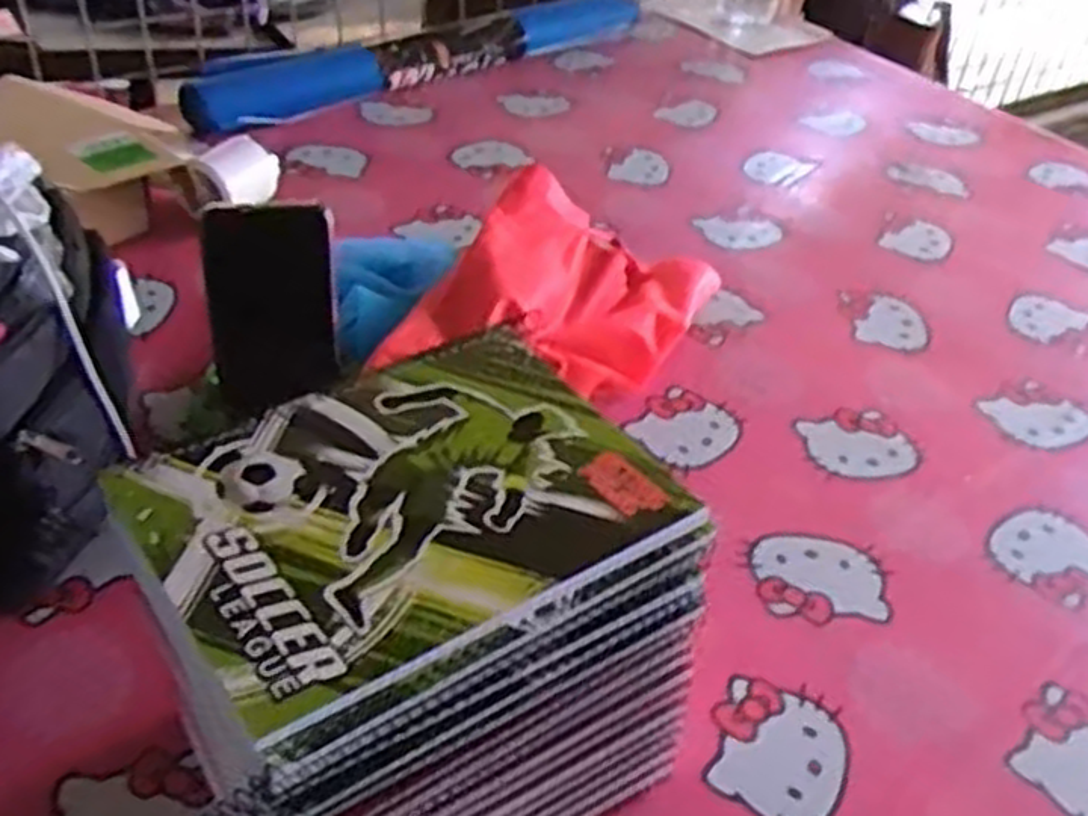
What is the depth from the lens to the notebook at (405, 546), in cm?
43.4
